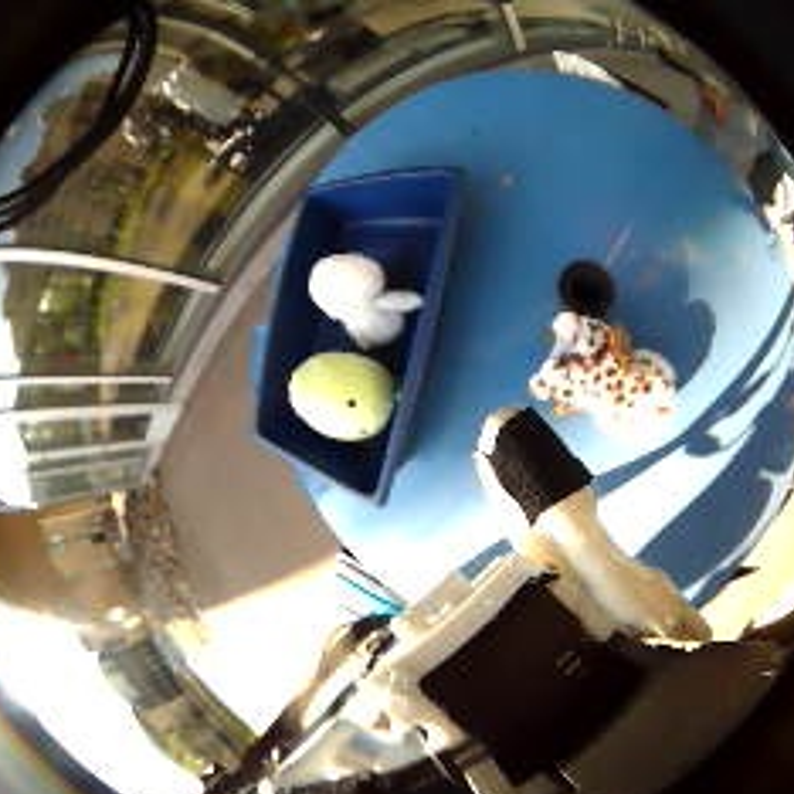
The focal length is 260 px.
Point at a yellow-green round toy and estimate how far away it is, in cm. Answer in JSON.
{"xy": [341, 395], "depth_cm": 27.9}
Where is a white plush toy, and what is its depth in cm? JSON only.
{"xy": [361, 296], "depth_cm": 26.7}
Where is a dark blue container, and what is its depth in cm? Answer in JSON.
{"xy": [425, 256], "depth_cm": 32.4}
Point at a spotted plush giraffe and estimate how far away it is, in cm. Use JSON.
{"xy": [605, 374], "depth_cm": 18.2}
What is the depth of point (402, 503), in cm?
37.0
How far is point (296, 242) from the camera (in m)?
0.323
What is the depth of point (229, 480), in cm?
185.3
